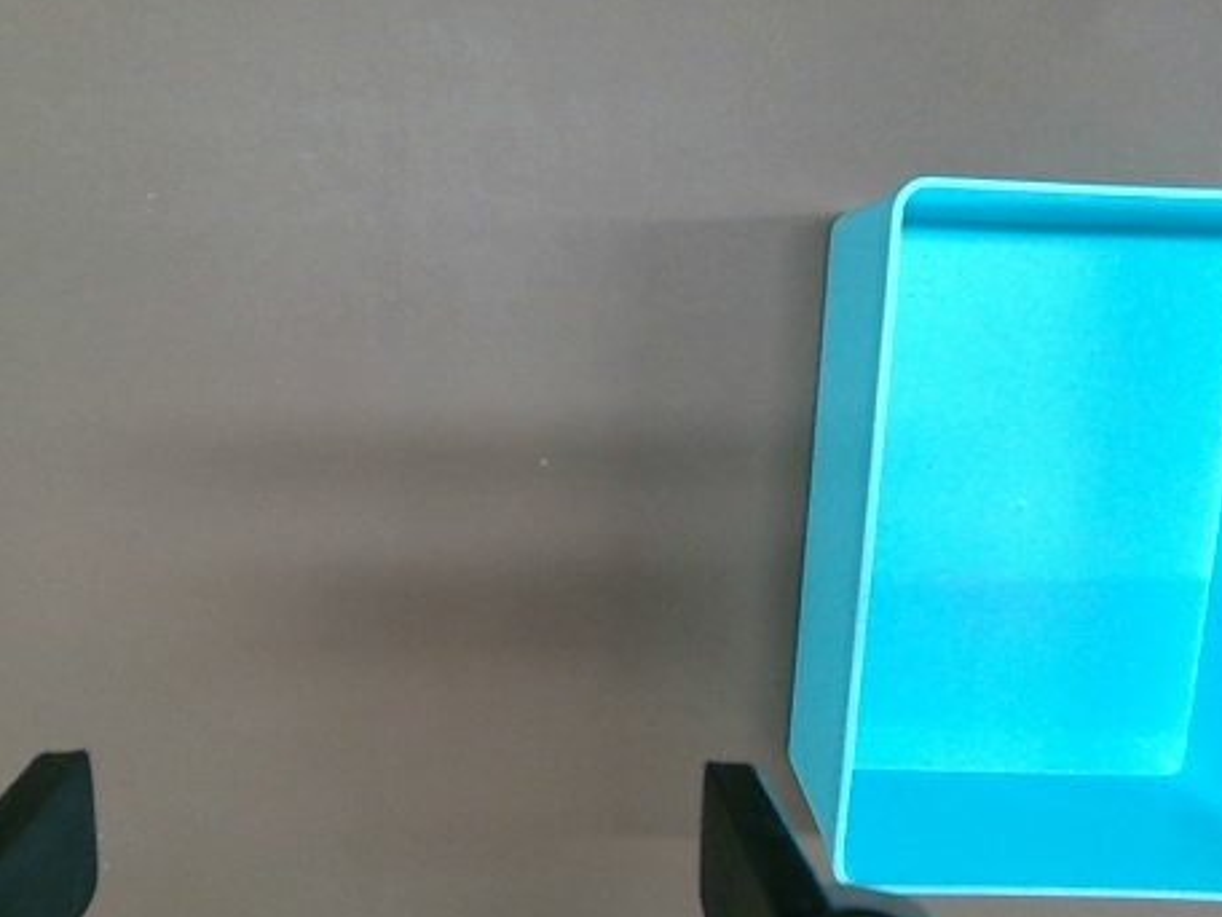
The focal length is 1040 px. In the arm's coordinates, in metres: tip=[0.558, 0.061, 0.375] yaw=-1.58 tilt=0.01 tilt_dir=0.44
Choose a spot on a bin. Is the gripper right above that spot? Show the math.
Bin: at (834, 569)
Spot straight below the gripper: (451, 447)
Gap right in the picture ≈ 0.183 m
Gap up in the picture ≈ -0.053 m
Picture right, in the arm's axes = (cos(yaw), sin(yaw)) = (cos(-1.58), sin(-1.58)) = (-0.009, -1.000)
Picture up, in the arm's axes = (-sin(yaw), cos(yaw)) = (1.000, -0.009)
Move = gap right × picture right + gap up × picture up = 0.183 × (-0.009, -1.000) + (-0.053) × (1.000, -0.009) = (-0.055, -0.183) m
New position = tip + move = (0.558, 0.061) + (-0.055, -0.183) = (0.503, -0.122) m
Length of the move = √((-0.055)² + (-0.183)²) = 0.191 m
Lined up (within 0.02 m)? 0.191 ≥ 0.02, so no
